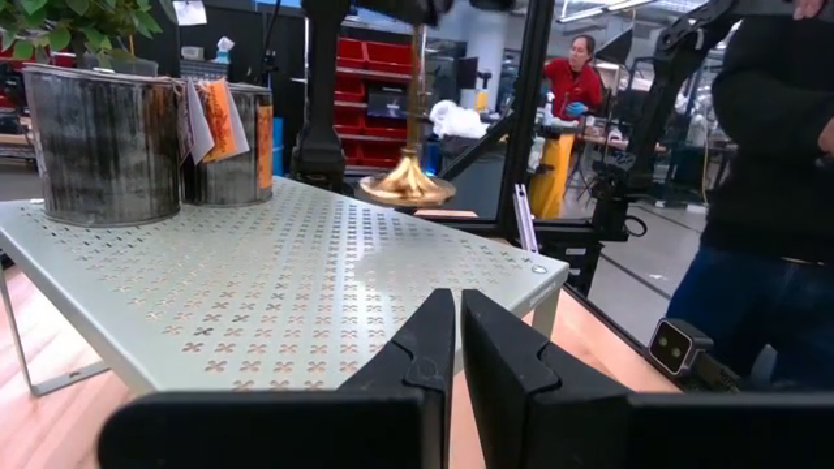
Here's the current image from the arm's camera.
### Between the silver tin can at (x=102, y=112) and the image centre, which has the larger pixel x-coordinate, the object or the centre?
the centre

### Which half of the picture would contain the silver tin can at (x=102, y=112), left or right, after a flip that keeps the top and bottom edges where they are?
right

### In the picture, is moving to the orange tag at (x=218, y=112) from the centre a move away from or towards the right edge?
away from

